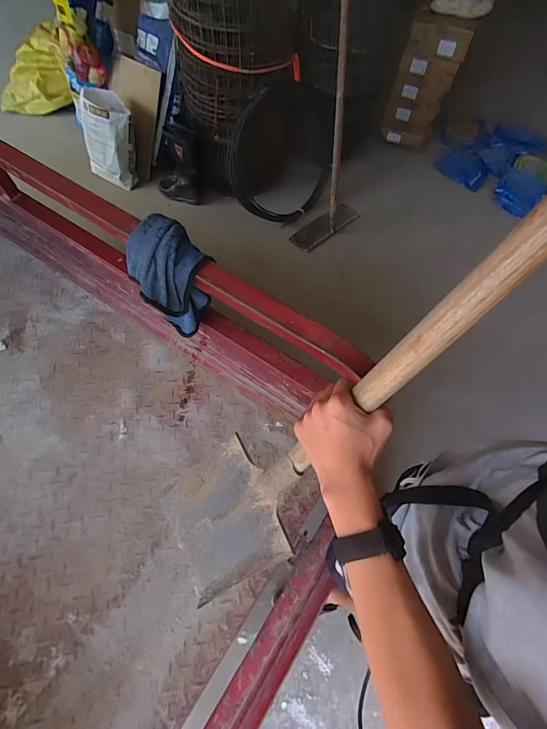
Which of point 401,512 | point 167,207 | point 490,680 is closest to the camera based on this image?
point 490,680

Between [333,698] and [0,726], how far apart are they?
91.3 centimetres

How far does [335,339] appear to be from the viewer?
53.4 centimetres

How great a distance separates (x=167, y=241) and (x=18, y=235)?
898 millimetres

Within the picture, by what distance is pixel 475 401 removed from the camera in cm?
151.3

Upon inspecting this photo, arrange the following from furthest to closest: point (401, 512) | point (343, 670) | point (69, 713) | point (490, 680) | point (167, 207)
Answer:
point (167, 207)
point (343, 670)
point (69, 713)
point (401, 512)
point (490, 680)

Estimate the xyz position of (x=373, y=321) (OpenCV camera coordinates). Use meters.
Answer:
(0.696, -0.300, 2.563)

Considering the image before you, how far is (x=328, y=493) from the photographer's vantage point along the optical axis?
377 millimetres

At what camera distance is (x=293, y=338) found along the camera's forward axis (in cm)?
54.3

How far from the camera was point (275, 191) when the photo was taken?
2159 millimetres

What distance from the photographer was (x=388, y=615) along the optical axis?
0.297 meters

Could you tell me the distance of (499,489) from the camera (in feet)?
1.347

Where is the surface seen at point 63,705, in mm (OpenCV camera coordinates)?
(-395, 640, 690)

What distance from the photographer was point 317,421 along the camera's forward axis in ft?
1.296

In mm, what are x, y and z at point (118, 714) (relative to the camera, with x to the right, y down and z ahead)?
(-288, 651, 683)

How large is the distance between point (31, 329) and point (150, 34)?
1797 mm

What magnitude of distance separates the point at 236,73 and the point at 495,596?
1.994 m

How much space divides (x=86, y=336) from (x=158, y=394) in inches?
11.08

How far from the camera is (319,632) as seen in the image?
1.212 meters

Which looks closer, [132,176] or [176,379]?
[176,379]

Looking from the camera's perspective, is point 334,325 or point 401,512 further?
point 334,325

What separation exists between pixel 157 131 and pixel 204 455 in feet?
6.469

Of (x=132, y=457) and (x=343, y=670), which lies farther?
(x=343, y=670)
